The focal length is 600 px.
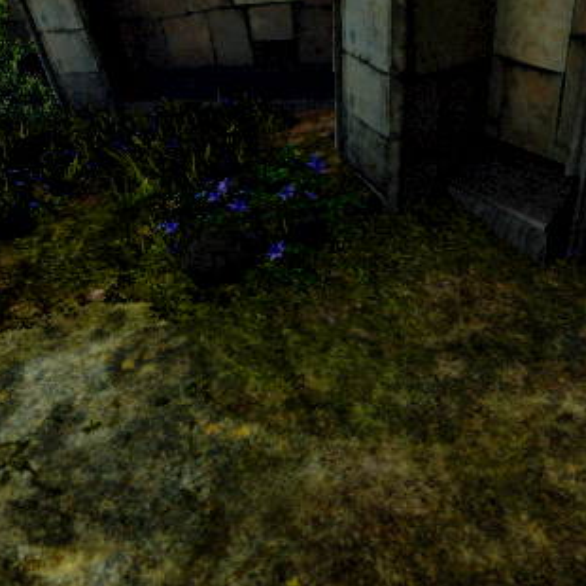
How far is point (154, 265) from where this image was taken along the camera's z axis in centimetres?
414

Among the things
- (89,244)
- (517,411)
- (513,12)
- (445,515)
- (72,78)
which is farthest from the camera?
(72,78)

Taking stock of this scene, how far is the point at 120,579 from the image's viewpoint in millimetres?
2391

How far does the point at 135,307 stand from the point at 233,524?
1677mm

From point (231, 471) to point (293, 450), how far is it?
31 cm

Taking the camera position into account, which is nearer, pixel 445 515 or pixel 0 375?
pixel 445 515

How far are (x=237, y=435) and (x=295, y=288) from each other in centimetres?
112

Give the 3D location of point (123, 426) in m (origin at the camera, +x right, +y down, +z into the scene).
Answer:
(-0.83, 0.67, 2.99)

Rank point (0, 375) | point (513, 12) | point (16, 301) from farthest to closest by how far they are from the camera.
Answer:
point (16, 301)
point (513, 12)
point (0, 375)

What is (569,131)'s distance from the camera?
12.1 ft

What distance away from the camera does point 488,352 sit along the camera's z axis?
3245 millimetres

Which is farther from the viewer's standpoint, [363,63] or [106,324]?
[363,63]

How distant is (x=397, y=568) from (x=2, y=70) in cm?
748

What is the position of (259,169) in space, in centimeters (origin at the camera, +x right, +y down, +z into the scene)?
(-22, -87, 470)

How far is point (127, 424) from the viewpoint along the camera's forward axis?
3002mm

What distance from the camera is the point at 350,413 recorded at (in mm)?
2944

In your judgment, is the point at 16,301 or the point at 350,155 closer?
the point at 16,301

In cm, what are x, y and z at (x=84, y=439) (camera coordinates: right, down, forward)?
(-101, 73, 297)

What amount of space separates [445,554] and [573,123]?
8.41 feet

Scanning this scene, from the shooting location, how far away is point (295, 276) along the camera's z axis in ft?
11.6

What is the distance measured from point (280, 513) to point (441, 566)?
730mm

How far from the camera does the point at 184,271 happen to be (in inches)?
158

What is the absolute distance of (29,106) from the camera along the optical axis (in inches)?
288
